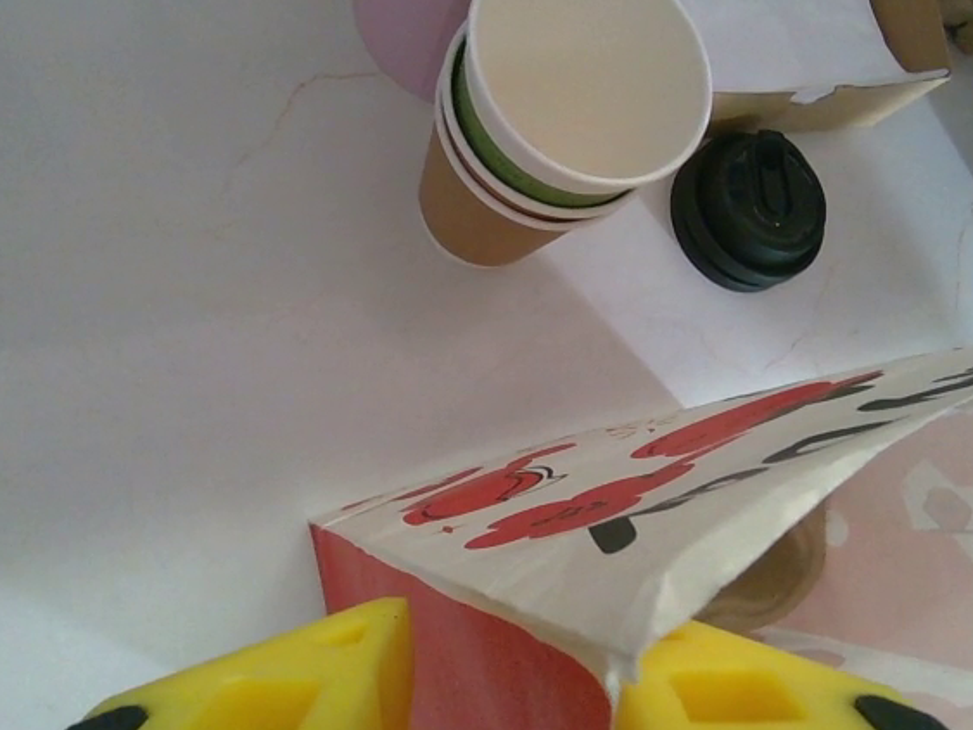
Euclidean distance, fingertips → the loose black lid at pixel (x=749, y=206)? No need to be exact.
about 32 cm

